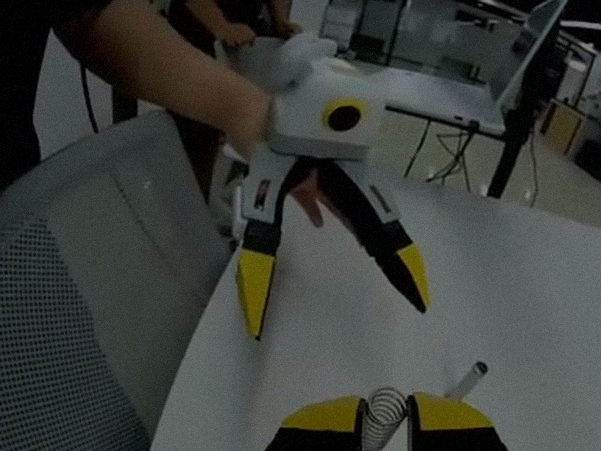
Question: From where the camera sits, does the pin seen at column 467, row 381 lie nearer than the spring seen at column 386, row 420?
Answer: nope

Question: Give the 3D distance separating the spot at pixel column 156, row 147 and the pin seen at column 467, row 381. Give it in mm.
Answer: 325 mm

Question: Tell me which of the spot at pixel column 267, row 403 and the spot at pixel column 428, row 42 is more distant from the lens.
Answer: the spot at pixel column 428, row 42

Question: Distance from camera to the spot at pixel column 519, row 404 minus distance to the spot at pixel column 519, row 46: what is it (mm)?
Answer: -204 mm

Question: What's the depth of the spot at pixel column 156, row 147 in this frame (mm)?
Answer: 281 mm

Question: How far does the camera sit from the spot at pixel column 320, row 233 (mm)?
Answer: 408 mm

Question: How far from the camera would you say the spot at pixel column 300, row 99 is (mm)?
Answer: 199 mm

